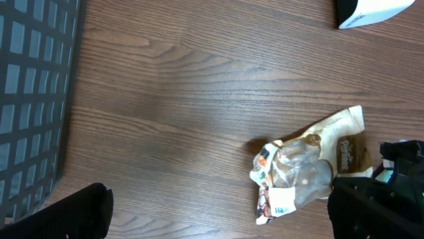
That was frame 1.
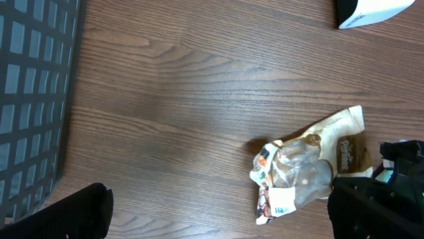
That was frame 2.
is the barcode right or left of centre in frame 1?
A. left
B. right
B.
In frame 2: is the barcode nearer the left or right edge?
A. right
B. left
A.
